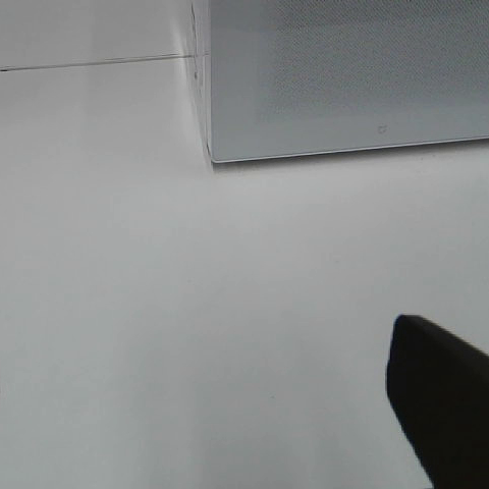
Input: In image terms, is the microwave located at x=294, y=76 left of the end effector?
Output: Nope
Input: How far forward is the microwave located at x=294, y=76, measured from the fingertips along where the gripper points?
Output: About 14.3 inches
